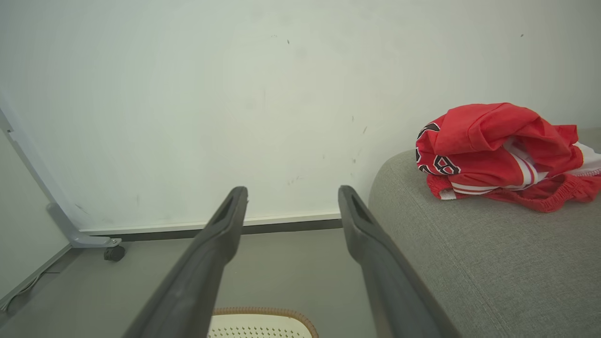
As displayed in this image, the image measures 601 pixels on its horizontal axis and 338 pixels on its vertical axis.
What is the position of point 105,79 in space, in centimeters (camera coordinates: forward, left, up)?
(59.9, 54.1, 29.7)

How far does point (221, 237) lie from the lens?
82 millimetres

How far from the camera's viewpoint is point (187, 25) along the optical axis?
53.3cm

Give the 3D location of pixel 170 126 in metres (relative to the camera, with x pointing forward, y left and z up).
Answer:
(0.656, 0.384, 0.178)

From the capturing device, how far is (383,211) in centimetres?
46.8

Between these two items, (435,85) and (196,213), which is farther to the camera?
(196,213)

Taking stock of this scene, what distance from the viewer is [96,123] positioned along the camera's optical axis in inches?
26.06

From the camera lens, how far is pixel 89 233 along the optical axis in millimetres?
861

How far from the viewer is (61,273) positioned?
77.8 centimetres

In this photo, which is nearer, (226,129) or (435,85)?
(435,85)

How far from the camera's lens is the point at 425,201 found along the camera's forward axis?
0.366 meters

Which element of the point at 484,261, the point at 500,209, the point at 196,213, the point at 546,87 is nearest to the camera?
the point at 484,261

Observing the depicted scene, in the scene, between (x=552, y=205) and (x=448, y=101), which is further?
(x=448, y=101)

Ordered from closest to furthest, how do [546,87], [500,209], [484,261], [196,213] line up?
[484,261] → [500,209] → [546,87] → [196,213]

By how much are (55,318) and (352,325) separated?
864 mm

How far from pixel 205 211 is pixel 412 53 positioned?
775mm

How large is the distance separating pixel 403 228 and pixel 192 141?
613 mm

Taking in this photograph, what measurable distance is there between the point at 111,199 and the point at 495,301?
41.69 inches

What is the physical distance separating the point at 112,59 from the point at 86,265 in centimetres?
73.3

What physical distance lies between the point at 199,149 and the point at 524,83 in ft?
2.927

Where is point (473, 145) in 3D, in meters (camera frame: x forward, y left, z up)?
(0.265, -0.204, 0.050)

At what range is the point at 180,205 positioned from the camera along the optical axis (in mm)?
794

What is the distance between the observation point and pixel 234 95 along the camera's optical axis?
1.984 ft
